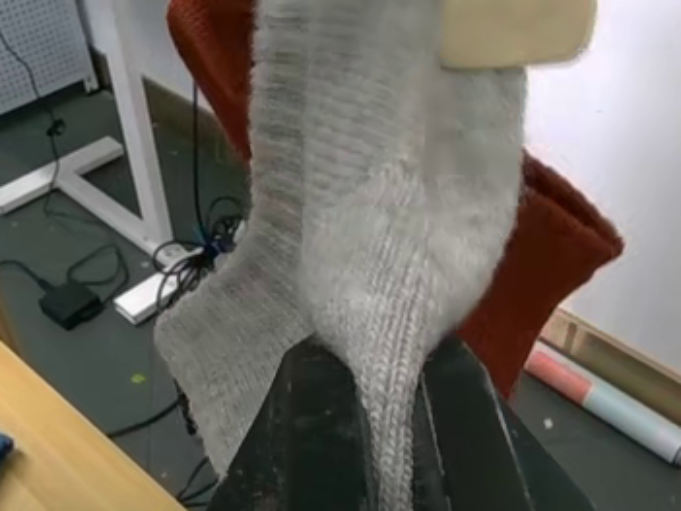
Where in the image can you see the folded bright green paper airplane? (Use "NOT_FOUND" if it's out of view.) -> NOT_FOUND
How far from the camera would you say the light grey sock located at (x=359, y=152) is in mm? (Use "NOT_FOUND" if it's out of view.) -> Looks like 93 millimetres.
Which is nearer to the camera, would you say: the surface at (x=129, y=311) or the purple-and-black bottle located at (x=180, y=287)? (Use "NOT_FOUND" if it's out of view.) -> NOT_FOUND
